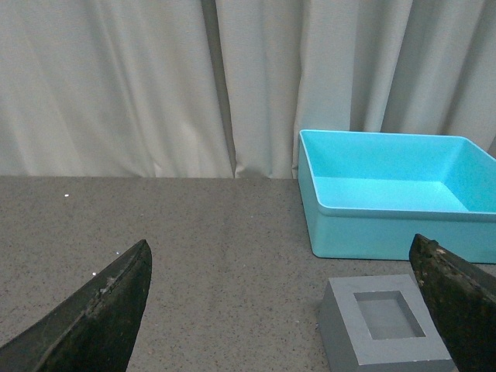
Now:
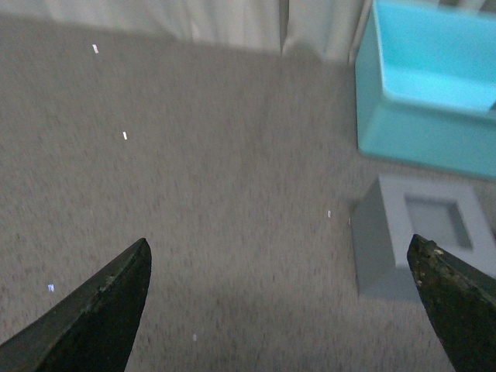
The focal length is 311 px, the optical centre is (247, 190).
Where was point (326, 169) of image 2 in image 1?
[288, 278]
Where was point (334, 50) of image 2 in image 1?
[278, 171]
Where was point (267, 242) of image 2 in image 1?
[242, 363]
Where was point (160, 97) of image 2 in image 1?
[128, 233]
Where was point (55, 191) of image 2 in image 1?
hidden
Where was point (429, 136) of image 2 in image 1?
[368, 234]
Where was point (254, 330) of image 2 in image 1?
out of view
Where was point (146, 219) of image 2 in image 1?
hidden
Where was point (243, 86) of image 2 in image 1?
[204, 212]
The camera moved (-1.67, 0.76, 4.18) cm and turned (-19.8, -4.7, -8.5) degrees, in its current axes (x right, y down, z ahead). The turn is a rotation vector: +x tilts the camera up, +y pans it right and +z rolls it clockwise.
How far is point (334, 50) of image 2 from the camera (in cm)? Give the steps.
In image 1: (278, 171)
Lens distortion: small
Without the rotation = (278, 171) rotated by (19.8, 4.7, 8.5) degrees = (319, 63)
Disparity in x = 319 - 334 = -15 px
Pixels from centre = 319 - 247 = 72 px
Depth = (focal length * move right - pixels from centre * move ahead) / disparity = (311 * (-1.67) - 72 * 4.18) / (-15) = (-519.37 - 300.96) / (-15) = -820.33 / (-15) = 54.7 cm
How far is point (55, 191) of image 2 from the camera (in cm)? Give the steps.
In image 1: hidden, so can't triangulate
Estimated depth ≈ 34.7 cm
